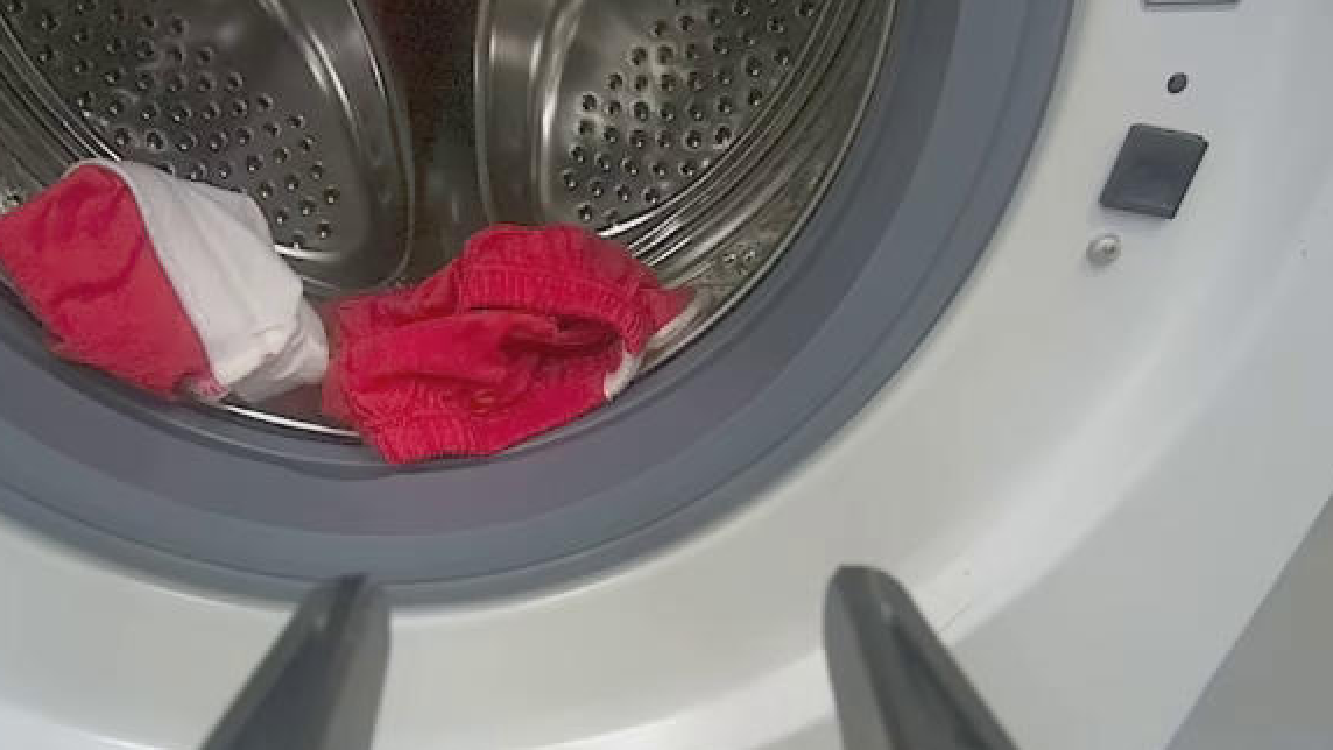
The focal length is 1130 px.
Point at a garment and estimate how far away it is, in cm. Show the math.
Location: (481, 355)
Endpoints: (344, 420), (642, 266)
Size in pixels = √((642 − 344)² + (420 − 266)²) = 335 px
True size ≈ 11.5 cm
Distance from the camera = focal length × true size ÷ size in pixels = 1130 × 11.5 ÷ 335 = 38.8 cm
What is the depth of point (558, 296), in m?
0.383
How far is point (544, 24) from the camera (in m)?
0.583
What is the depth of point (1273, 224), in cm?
29.5
